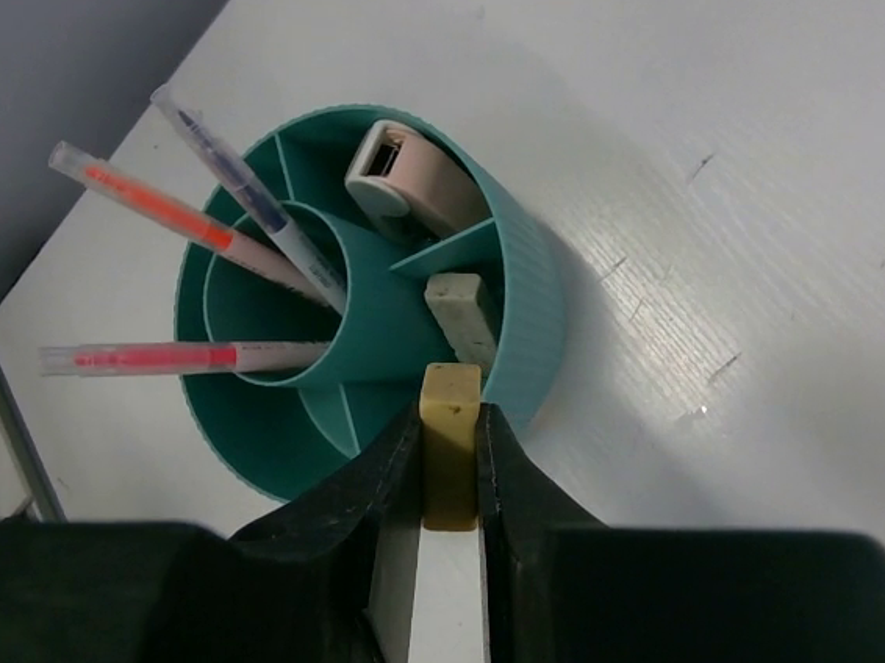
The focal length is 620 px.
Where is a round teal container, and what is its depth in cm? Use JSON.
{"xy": [285, 429], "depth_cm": 27.6}
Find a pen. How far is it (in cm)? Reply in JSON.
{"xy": [71, 161], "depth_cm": 16.7}
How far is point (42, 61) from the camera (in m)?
0.405
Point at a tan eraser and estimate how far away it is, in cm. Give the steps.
Pixel: (452, 385)
Opposite edges: (445, 530), (451, 365)
Span in pixels = √((451 - 445)² + (530 - 365)²) = 165 px
Real span ≈ 3.7 cm
Distance = focal length · real span / span in pixels = 620 · 3.7 / 165 = 13.9 cm
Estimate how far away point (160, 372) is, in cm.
18.5
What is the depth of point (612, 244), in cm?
27.8
